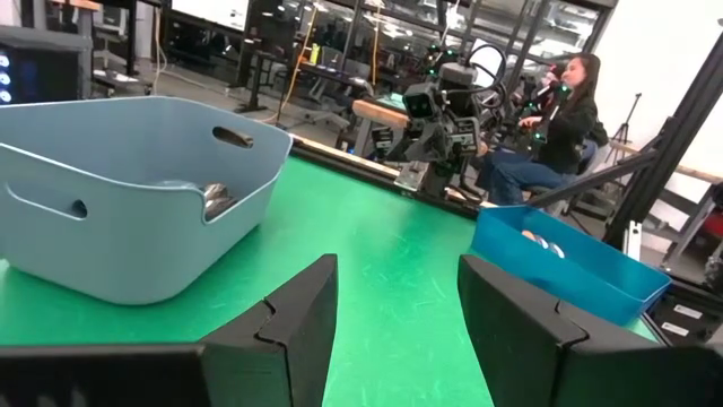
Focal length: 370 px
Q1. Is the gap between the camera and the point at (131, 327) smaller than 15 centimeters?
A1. no

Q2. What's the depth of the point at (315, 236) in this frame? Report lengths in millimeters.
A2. Around 491 millimeters.

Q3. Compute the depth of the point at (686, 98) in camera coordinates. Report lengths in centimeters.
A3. That's 59.9 centimeters.

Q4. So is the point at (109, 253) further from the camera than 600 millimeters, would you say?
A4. no

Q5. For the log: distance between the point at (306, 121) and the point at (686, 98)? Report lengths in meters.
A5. It's about 4.381 meters.

